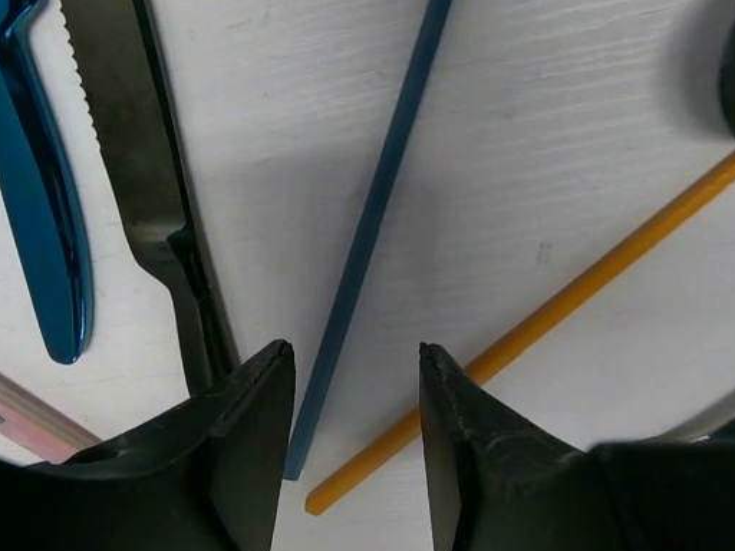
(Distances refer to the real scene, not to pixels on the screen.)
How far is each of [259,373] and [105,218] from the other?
0.067 meters

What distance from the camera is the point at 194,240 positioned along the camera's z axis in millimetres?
147

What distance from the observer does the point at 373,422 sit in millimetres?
183

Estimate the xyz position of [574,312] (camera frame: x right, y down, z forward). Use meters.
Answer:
(0.057, 0.010, 0.152)

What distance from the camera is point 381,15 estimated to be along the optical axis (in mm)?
116

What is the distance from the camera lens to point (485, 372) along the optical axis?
16.5 centimetres

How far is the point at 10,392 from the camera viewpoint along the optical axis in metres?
0.184

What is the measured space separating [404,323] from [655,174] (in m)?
0.074

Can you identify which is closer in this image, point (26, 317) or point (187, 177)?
point (187, 177)

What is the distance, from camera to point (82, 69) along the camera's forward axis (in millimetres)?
125

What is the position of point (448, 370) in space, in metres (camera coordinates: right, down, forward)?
(0.017, 0.020, 0.116)

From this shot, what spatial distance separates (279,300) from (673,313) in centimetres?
10.8

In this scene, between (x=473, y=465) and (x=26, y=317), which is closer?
(x=473, y=465)

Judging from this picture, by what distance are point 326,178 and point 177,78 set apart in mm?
40

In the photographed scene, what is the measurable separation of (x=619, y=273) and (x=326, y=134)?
0.269ft

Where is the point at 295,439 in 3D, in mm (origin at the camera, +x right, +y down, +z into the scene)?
(-24, 56, 190)

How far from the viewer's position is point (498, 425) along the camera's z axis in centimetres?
8.8

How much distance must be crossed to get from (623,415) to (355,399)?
8.4 cm

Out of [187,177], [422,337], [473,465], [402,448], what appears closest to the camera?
[473,465]

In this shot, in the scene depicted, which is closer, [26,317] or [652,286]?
[652,286]

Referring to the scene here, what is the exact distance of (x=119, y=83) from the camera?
12.6 cm

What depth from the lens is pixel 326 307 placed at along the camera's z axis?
0.519ft

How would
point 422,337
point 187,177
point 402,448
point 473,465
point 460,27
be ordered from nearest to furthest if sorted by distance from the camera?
point 473,465 < point 460,27 < point 187,177 < point 422,337 < point 402,448
